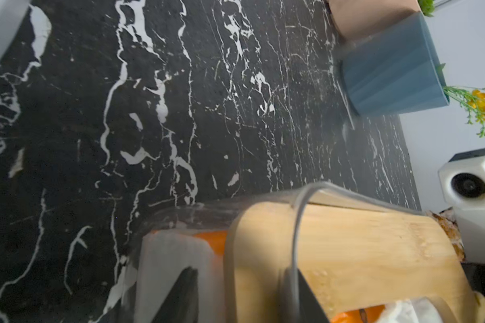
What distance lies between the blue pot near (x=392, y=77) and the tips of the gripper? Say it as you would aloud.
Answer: Three hundred seventy-five millimetres.
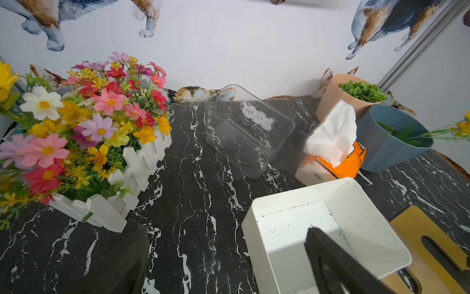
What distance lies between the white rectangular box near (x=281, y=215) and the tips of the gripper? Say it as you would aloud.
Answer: Two hundred seventy-nine millimetres.
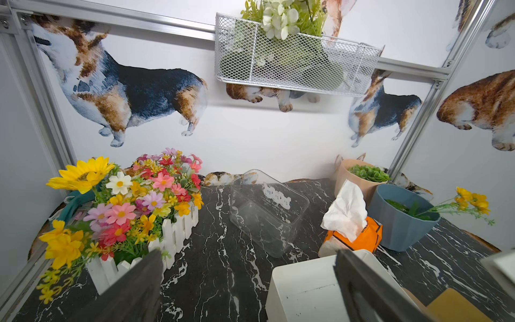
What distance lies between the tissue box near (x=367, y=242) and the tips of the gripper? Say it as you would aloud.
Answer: Four hundred five millimetres.
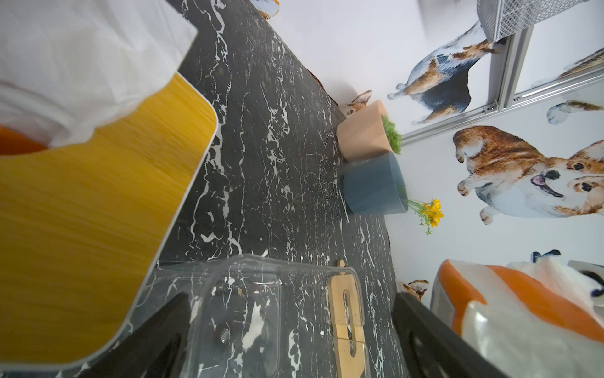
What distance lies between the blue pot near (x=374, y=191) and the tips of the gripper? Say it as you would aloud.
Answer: Four hundred nine millimetres.
